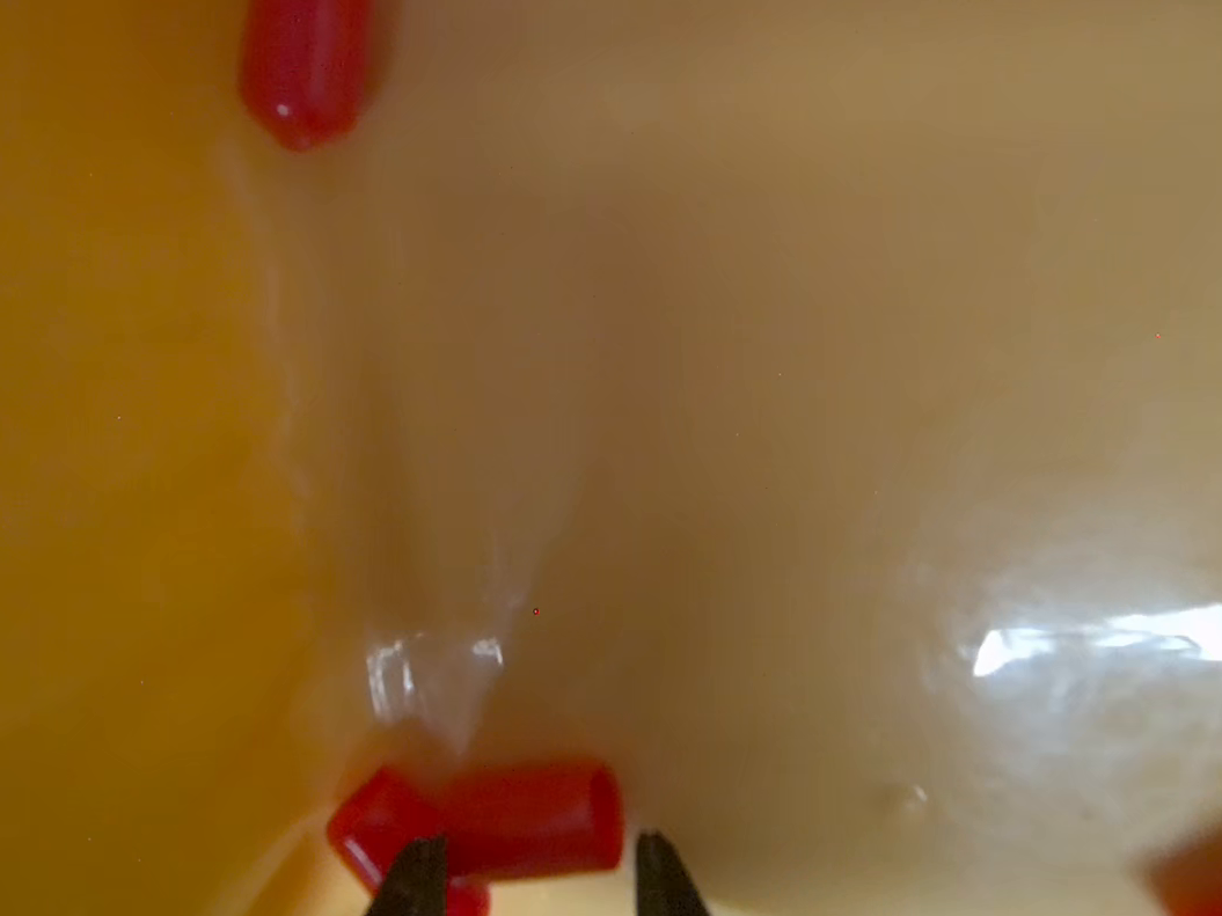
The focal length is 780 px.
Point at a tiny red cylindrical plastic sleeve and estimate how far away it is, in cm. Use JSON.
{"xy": [538, 823], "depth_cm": 9.3}
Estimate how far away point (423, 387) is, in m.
0.089
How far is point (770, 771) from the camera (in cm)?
9.2
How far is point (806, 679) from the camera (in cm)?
8.8
